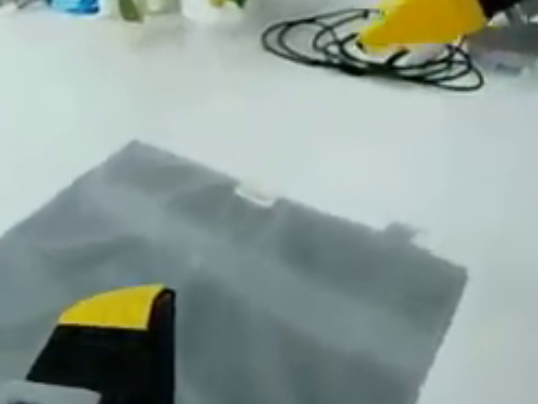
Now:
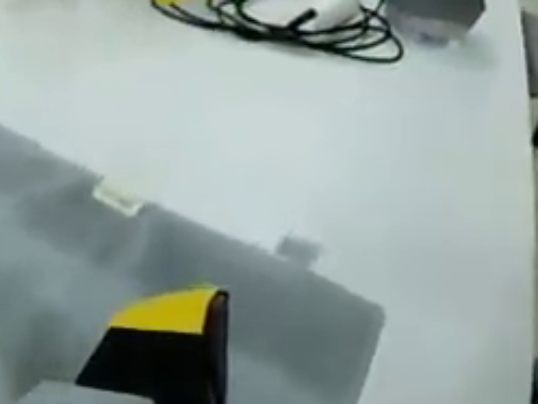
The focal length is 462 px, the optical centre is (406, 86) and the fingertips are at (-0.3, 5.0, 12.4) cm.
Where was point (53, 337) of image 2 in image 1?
[206, 294]
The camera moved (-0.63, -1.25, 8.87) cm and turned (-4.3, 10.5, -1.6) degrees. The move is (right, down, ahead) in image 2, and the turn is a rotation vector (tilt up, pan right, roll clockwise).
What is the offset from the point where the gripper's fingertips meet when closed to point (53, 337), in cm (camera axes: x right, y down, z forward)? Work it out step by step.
Same point in image 1: (206, 294)
Lens distortion: too large to triangulate
Estimated depth ≈ 15.5 cm
Right of the camera ≈ -17.9 cm
Down from the camera ≈ 12.7 cm
From the fingertips = (right, down, depth) − fingertips = (-17.9, 12.7, 15.5) − (-0.3, 5.0, 12.4) = (-17.6, 7.7, 3.1) cm
Would the fingertips close on that exact spot? no
